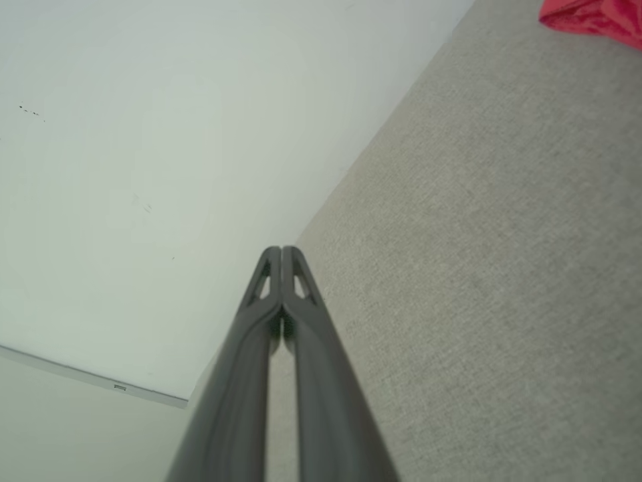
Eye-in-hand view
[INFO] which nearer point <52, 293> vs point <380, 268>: point <380, 268>
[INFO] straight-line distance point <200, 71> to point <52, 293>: 71cm
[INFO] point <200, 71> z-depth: 51cm
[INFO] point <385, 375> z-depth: 23cm
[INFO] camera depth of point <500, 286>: 19cm
